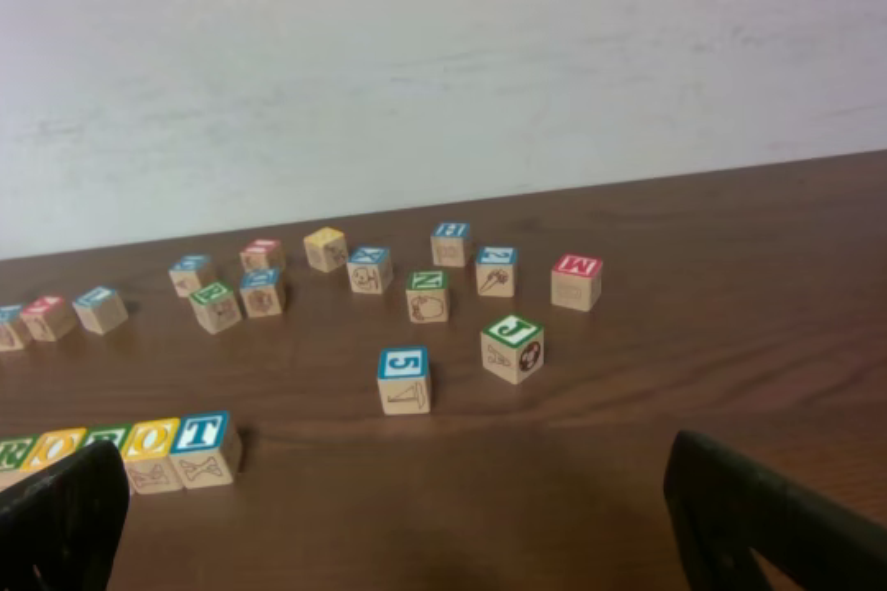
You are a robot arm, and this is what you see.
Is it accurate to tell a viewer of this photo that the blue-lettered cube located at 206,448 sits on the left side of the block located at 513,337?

Yes

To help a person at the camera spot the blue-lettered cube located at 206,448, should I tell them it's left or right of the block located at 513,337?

Left

